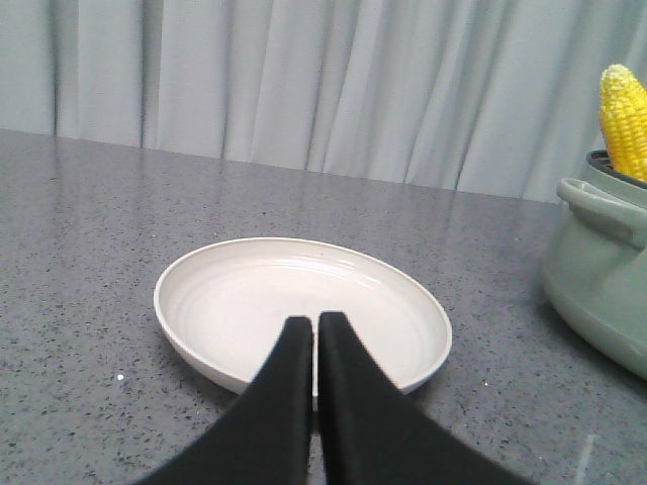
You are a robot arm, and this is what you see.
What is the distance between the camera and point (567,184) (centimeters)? 35.7
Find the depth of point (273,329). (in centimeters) 34.0
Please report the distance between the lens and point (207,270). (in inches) 15.1
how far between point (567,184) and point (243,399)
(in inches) 13.4
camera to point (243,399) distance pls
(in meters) 0.081
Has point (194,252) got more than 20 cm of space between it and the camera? Yes
